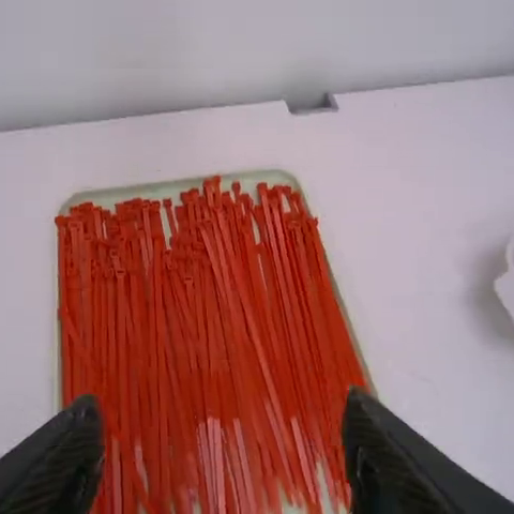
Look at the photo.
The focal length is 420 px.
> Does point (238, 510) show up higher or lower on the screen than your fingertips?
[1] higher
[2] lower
2
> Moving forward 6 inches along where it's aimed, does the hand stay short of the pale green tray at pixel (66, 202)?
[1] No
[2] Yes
2
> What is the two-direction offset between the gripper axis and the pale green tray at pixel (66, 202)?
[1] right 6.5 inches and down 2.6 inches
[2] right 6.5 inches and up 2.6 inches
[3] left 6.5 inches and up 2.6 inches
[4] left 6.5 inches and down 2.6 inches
4
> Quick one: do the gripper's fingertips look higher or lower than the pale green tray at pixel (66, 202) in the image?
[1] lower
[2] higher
1
